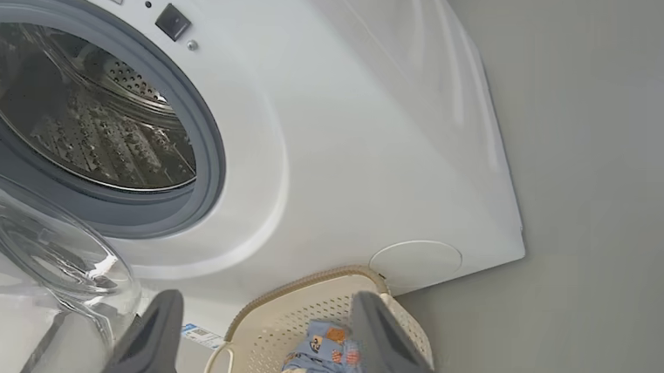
what's the real distance the spot at pixel 201,362 to the spot at pixel 313,49
Measure in inches.
29.4in
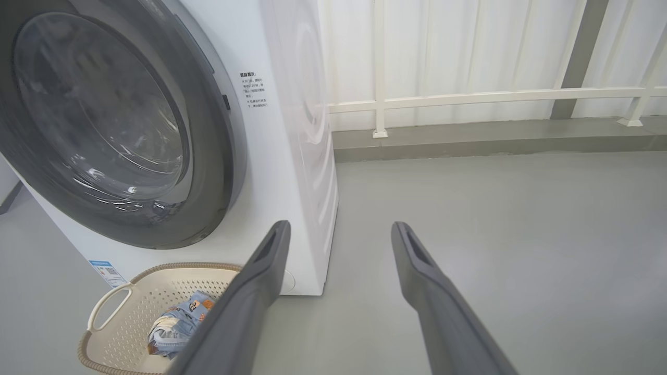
what's the real distance the spot at pixel 226,140 to the spot at pixel 341,265
Measure in inches.
18.8in
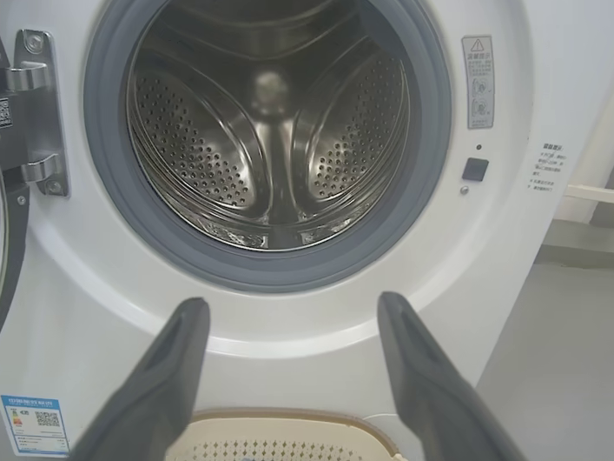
what's the real distance the spot at pixel 285,450 to the spot at pixel 605,283
Measure in inches.
50.1in
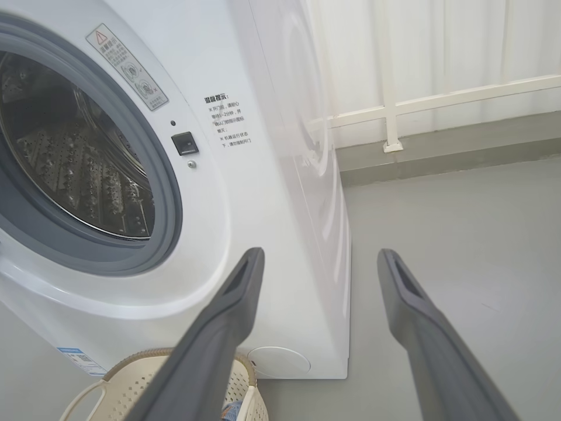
what's the real distance the spot at pixel 27,348 to the spot at pixel 463,168
Measure in inches.
60.3in
